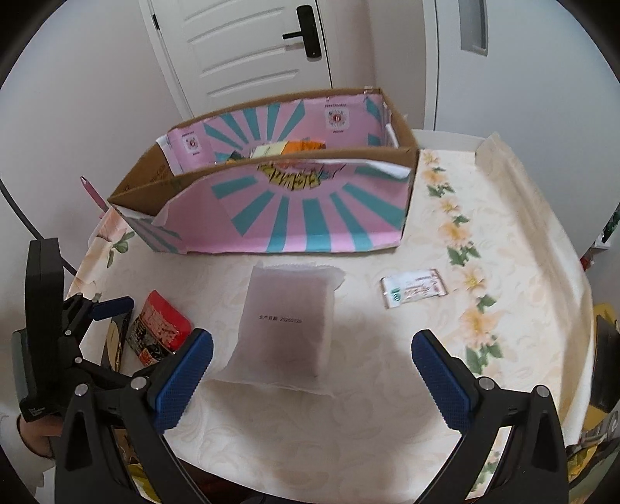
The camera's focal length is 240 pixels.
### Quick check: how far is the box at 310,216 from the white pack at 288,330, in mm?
91 mm.

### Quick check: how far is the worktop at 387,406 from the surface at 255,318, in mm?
112 mm.

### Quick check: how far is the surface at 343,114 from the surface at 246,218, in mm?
185 mm.

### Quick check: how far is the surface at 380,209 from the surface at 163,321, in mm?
217 mm.

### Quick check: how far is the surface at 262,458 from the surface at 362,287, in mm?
158 mm.

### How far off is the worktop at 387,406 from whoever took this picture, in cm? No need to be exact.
14 cm.

